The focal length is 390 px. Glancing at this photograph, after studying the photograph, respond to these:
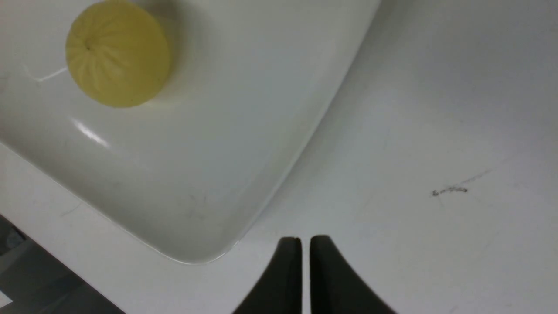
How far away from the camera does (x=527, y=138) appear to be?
18.9 cm

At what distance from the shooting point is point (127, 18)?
20.2cm

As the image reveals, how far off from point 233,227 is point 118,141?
0.299 feet

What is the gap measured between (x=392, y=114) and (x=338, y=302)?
0.465 ft

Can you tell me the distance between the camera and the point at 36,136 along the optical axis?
0.263 m

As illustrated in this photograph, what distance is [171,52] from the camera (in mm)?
230

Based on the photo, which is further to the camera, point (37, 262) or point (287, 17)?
point (37, 262)

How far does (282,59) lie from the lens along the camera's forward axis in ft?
0.699

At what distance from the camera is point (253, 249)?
0.235 m

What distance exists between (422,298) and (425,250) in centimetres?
2.6

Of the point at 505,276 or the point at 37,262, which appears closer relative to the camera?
the point at 505,276

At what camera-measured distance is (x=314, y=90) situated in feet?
0.688

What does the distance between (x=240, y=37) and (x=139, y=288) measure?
172 millimetres

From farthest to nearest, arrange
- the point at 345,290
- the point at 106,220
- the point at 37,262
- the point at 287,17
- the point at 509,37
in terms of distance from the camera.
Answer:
the point at 37,262 → the point at 106,220 → the point at 287,17 → the point at 509,37 → the point at 345,290

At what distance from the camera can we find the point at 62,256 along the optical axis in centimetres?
27.6

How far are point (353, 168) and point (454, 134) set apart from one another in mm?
53

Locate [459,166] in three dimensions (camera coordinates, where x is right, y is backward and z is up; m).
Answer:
(0.086, -0.198, -0.001)

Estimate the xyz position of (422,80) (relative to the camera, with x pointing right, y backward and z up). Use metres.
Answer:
(0.068, -0.199, 0.042)

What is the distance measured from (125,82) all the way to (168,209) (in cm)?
8.0

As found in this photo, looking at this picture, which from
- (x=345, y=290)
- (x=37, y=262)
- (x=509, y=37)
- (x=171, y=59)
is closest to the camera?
(x=345, y=290)

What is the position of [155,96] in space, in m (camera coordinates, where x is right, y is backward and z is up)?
(-0.079, -0.237, 0.040)

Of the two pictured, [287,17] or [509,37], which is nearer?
[509,37]

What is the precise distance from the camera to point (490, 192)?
0.642 ft
